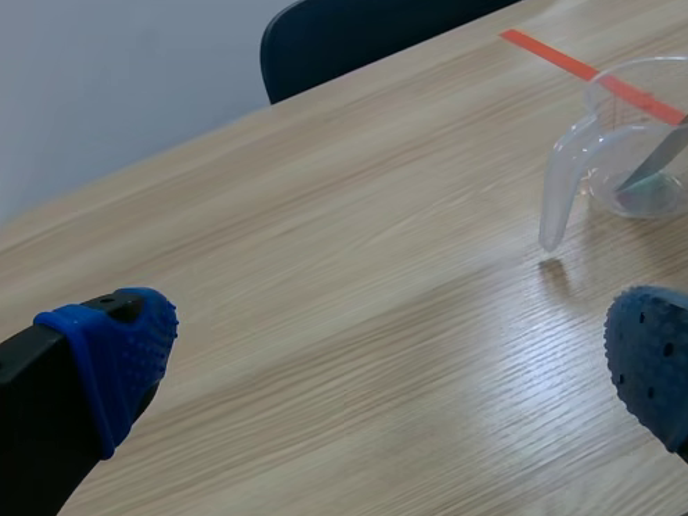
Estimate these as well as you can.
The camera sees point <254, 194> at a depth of 56 cm.
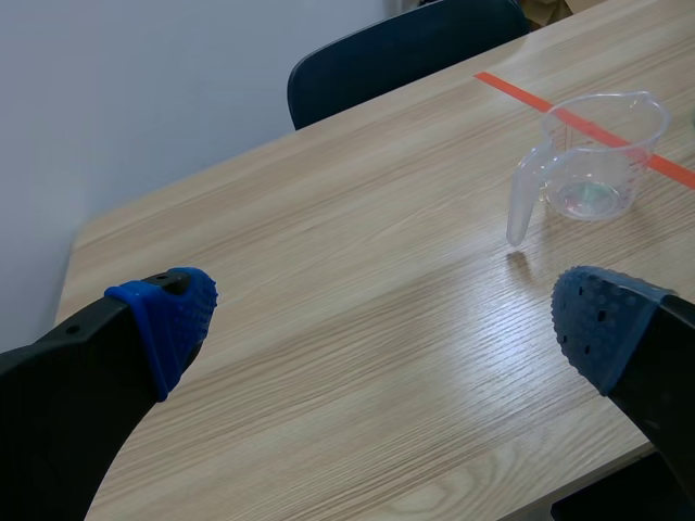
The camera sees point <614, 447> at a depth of 27 cm.
